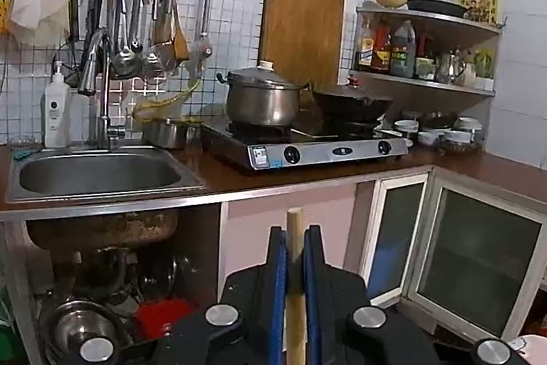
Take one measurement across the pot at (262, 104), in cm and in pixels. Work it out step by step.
True size ≈ 23.1 cm
Edges: (227, 94), (299, 94)
Apparent size = 299 - 227 = 72 px
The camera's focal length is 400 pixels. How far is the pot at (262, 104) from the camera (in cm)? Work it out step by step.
Depth = focal length · true size / apparent size = 400 · 23.1 / 72 = 128.3 cm
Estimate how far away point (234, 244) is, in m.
1.094
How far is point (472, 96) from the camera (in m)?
1.959
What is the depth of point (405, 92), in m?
2.118
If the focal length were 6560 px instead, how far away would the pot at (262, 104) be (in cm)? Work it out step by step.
Depth = focal length · true size / apparent size = 6560 · 23.1 / 72 = 2104.7 cm
